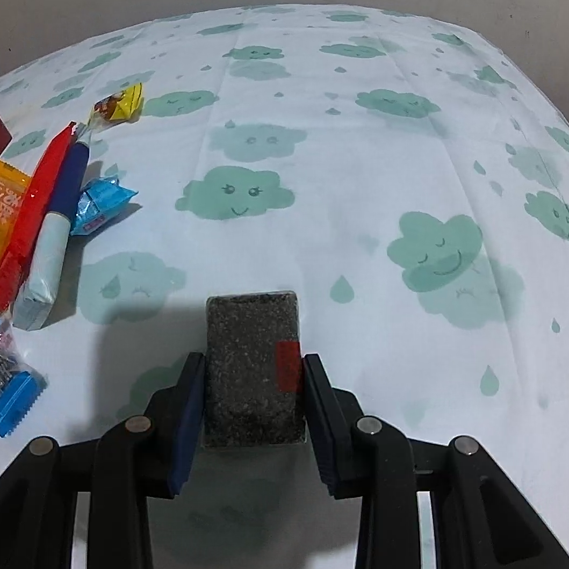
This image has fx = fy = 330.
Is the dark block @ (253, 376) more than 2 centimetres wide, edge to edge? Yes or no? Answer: Yes.
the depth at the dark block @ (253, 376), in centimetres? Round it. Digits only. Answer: 11
